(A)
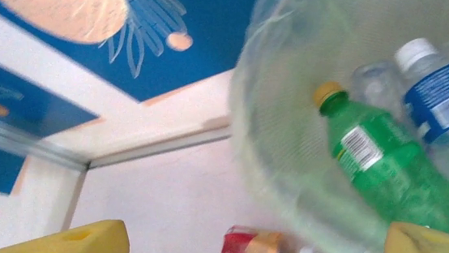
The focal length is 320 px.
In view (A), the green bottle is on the right.
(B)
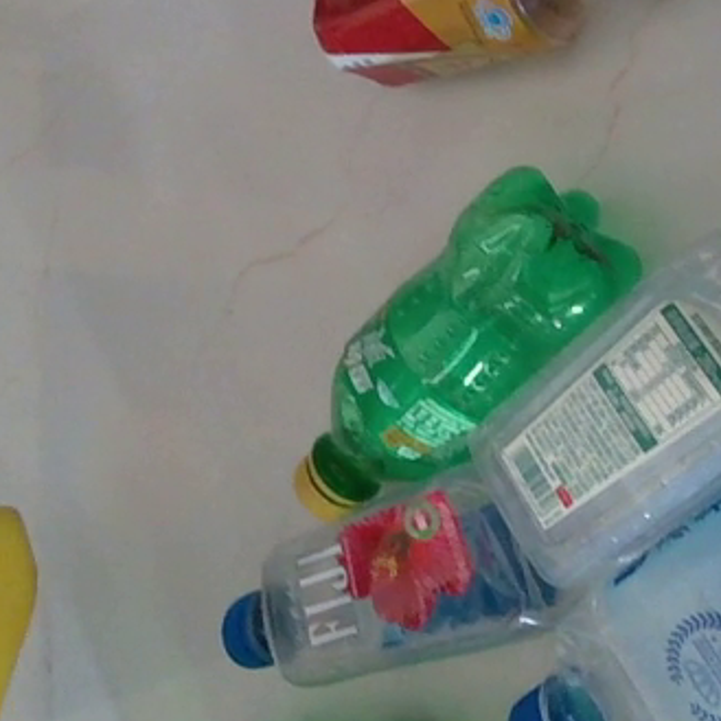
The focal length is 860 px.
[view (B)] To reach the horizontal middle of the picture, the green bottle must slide left.
